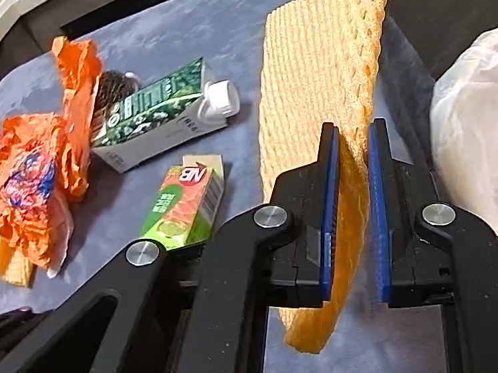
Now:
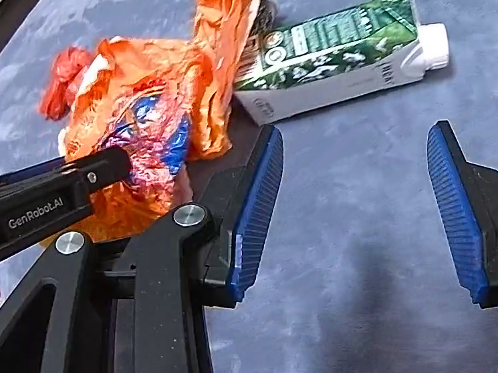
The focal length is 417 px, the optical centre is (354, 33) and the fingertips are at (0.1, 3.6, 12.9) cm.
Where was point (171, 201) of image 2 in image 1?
[47, 219]
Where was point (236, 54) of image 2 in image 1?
[87, 121]
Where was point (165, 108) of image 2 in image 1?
[42, 159]
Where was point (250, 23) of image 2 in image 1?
[93, 97]
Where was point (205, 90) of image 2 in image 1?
[65, 146]
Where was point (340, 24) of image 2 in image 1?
[153, 92]
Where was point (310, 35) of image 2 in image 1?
[134, 102]
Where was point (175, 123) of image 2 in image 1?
[46, 167]
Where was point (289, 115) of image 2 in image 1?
[137, 163]
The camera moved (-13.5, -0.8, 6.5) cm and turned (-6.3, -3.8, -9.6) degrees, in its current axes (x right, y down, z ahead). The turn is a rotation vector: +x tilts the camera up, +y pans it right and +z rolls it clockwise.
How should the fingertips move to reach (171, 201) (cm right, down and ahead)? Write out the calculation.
Match in image 1: (47, 219)
Lens distortion: too large to triangulate
Depth ≈ 17.7 cm
Right of the camera ≈ -8.9 cm
Down from the camera ≈ 8.2 cm
Offset = (right, down, depth) - fingertips = (-8.9, 8.2, 17.7) - (0.1, 3.6, 12.9) = (-9.0, 4.6, 4.8) cm
Is that point where the fingertips would close? no
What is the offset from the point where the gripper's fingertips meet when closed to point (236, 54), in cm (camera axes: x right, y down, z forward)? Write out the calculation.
Match in image 1: (87, 121)
Lens distortion: too large to triangulate
Depth ≈ 23.0 cm
Right of the camera ≈ -6.7 cm
Down from the camera ≈ 1.2 cm
Offset = (right, down, depth) - fingertips = (-6.7, 1.2, 23.0) - (0.1, 3.6, 12.9) = (-6.8, -2.4, 10.1) cm
Is that point where the fingertips would close? no
